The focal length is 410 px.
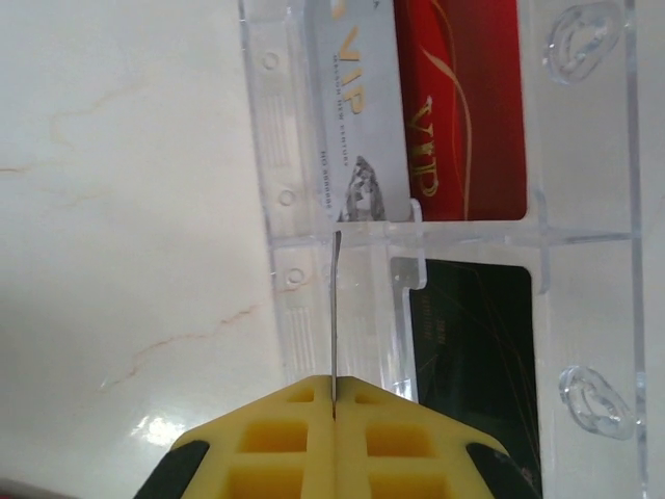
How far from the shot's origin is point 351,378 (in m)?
0.087

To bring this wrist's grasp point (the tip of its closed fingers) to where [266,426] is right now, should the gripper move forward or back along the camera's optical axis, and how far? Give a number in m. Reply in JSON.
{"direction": "back", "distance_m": 0.023}

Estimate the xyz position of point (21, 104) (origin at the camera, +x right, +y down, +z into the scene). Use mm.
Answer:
(-139, -65, 182)

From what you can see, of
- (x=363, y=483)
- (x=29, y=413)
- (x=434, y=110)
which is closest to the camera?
(x=363, y=483)

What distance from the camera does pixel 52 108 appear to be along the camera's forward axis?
0.182 meters

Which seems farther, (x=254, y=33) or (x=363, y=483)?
(x=254, y=33)

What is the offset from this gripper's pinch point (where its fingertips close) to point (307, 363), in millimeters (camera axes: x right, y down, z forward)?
(-13, 22, 104)

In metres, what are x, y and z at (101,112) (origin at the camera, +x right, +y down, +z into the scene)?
(-0.104, -0.062, 0.183)

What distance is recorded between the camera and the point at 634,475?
0.182m

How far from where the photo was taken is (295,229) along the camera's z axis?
0.190m

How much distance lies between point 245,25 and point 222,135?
0.049 m

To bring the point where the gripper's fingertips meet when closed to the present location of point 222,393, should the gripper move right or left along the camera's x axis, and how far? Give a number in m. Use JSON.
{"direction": "left", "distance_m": 0.054}

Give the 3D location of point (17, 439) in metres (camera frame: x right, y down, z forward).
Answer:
(-0.156, 0.094, 0.201)

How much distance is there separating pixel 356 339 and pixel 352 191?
3.00 inches

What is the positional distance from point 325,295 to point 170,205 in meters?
0.083

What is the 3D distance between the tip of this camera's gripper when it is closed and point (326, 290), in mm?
101

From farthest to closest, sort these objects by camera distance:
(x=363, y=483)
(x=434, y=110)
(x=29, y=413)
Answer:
(x=29, y=413) > (x=434, y=110) > (x=363, y=483)

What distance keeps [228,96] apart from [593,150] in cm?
16.8

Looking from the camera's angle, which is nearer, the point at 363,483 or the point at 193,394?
the point at 363,483

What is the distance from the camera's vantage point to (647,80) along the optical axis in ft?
0.599

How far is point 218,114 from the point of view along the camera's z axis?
0.184 meters

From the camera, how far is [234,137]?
0.608ft

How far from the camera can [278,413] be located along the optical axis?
72mm

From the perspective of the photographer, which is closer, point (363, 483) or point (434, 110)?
point (363, 483)

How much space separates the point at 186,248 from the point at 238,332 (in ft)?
0.152

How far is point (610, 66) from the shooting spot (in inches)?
7.15

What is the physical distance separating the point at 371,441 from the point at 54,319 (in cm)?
18.6
